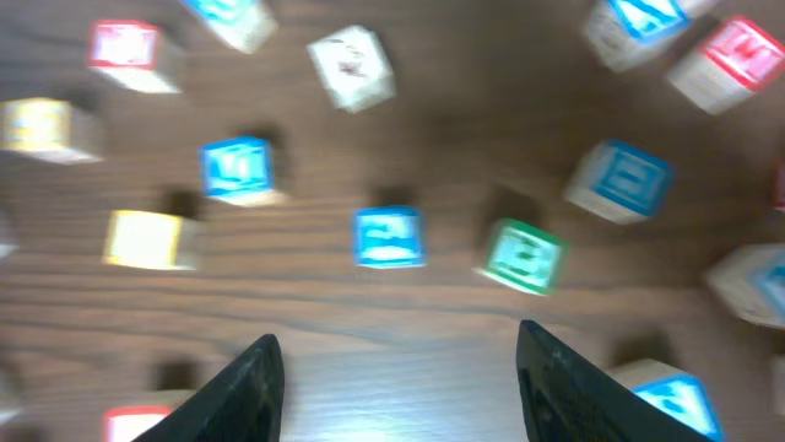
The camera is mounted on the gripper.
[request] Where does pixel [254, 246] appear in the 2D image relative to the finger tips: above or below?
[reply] Pixel [254, 246] appears above the finger tips in the 2D image.
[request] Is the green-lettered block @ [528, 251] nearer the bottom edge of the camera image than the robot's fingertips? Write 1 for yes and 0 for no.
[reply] 0.
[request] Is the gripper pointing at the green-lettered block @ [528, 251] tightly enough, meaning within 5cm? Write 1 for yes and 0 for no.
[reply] 0
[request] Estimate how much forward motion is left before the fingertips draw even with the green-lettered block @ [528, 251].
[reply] About 10.3cm, forward only.
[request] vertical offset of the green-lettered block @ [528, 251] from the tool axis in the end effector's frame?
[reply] You'd move 2.6cm down.
